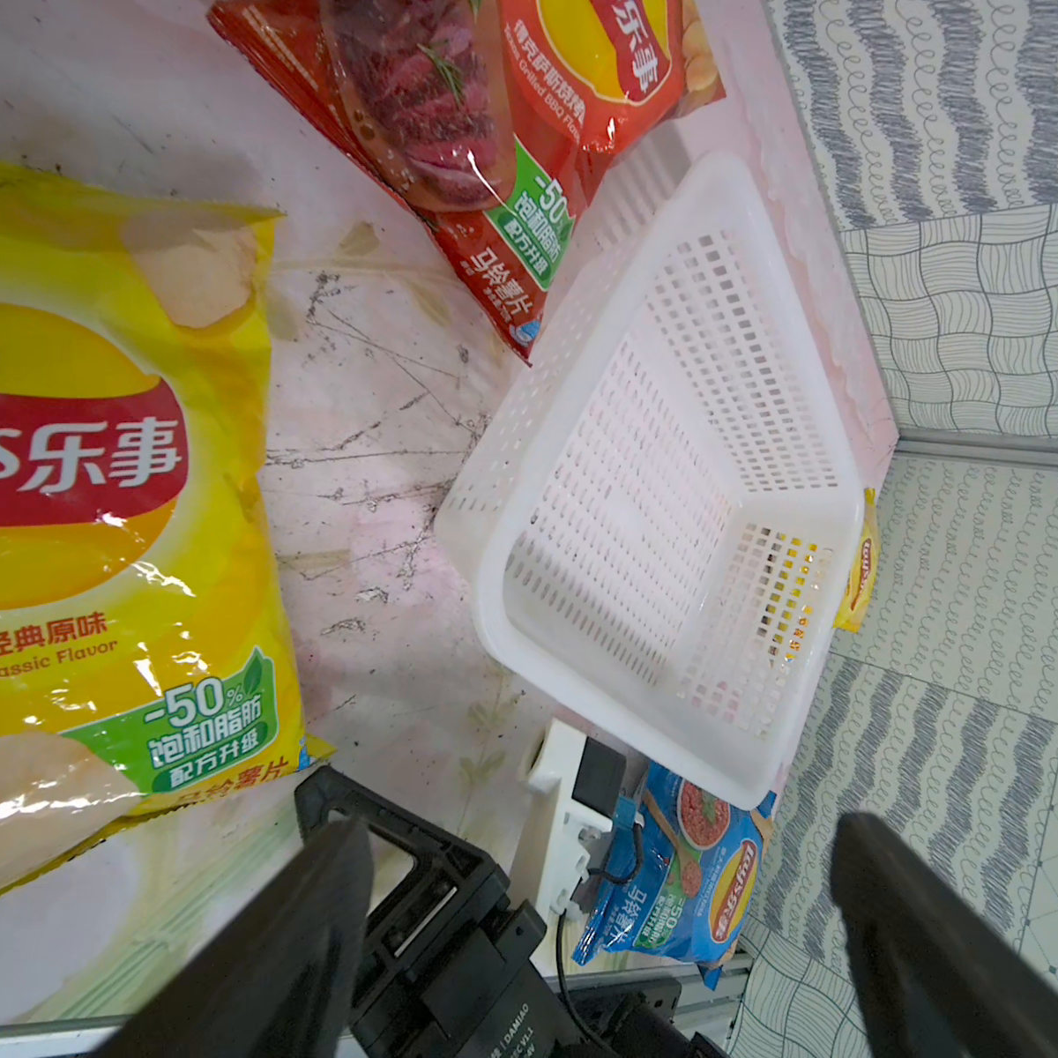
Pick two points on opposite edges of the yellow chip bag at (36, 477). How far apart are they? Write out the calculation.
Physical span ≈ 19.0 cm
Opposite edges: (36, 172), (36, 870)
Span in the image = 870 − 172 = 698 px
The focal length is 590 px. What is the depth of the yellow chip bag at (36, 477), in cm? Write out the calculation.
Depth = focal length × physical span / span in the image = 590 × 19.0 / 698 = 16.1 cm
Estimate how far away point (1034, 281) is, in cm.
62.4
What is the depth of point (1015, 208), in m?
0.565
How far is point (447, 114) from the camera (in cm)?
23.5
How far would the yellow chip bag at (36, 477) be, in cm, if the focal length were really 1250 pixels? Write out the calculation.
Depth = focal length × physical span / span in the image = 1250 × 19.0 / 698 = 34.0 cm
